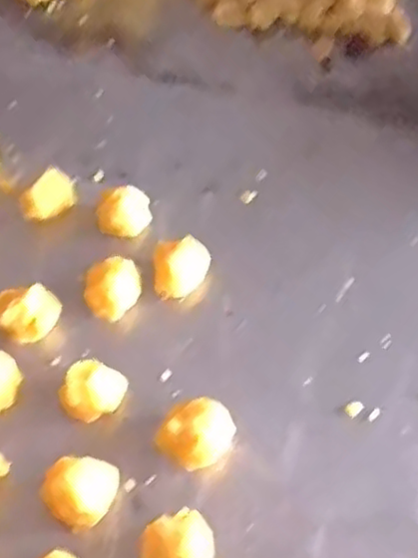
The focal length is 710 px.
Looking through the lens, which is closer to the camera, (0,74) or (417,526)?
(417,526)

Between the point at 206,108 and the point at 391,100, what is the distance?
0.141 meters

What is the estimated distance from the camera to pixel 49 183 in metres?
0.469

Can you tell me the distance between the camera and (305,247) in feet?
1.515

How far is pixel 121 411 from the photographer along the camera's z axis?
39.4cm

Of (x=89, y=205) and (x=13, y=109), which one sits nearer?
(x=89, y=205)

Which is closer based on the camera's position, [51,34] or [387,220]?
[387,220]

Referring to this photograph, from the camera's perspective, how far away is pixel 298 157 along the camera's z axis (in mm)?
511

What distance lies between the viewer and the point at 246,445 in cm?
38.4

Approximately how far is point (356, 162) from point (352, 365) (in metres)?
0.163

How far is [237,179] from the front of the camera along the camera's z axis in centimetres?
49.9

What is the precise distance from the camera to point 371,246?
0.459 metres

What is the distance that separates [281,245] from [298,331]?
6.6 cm

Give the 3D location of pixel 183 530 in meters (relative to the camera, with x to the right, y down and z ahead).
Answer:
(-0.012, 0.116, 0.326)

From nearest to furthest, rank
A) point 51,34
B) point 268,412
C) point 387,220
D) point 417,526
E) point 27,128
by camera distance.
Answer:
point 417,526 → point 268,412 → point 387,220 → point 27,128 → point 51,34

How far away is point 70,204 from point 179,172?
0.082 metres

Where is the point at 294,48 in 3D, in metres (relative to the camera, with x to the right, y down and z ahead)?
(0.069, -0.187, 0.581)

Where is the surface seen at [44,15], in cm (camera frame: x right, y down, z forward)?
(-14.2, -22.7, 61.1)

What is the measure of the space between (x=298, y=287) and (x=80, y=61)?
0.944 ft

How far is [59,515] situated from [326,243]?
0.234 meters

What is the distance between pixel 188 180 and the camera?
1.639 ft

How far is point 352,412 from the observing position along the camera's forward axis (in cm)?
39.5

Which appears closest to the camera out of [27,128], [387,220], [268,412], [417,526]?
[417,526]
